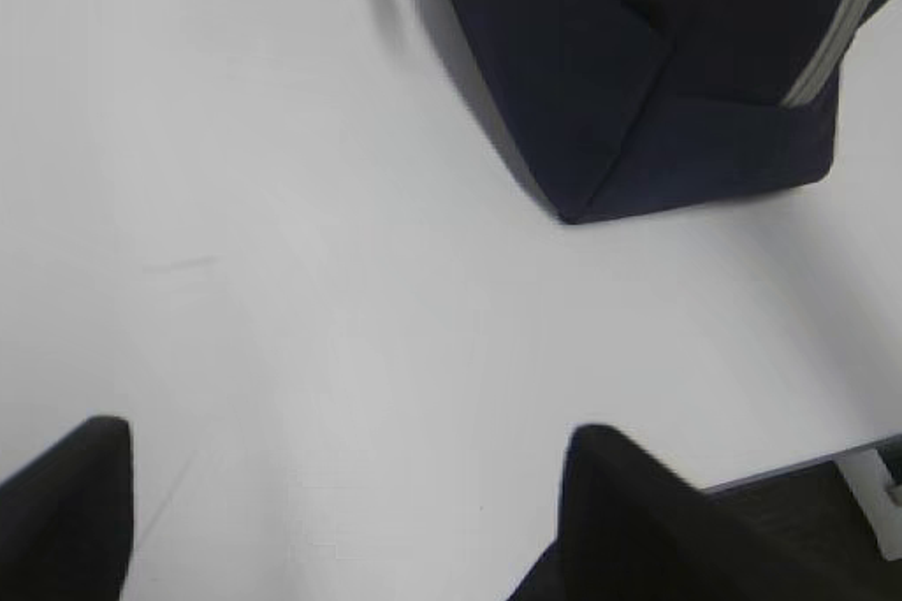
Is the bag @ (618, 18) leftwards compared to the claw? nope
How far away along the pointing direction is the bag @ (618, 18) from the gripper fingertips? approximately 0.237 meters
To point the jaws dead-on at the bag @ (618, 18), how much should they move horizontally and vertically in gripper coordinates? right: 0.100 meters, up: 0.048 meters
